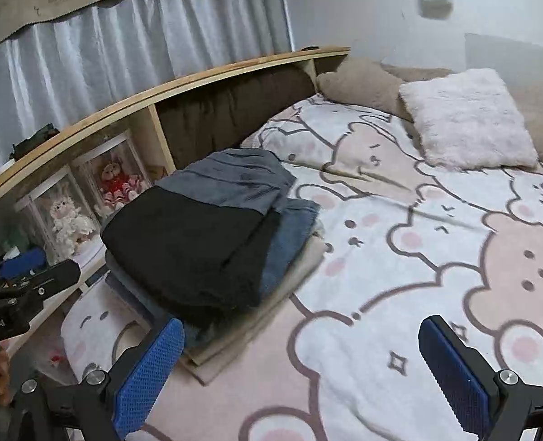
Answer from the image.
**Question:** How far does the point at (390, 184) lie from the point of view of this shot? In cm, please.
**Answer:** 62 cm

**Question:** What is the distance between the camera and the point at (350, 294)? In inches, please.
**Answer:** 16 in

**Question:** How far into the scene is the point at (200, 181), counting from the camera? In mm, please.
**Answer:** 430 mm

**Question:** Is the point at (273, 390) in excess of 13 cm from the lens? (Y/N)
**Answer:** Y

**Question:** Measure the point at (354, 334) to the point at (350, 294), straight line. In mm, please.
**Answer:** 74 mm

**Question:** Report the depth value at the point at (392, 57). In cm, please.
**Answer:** 103 cm

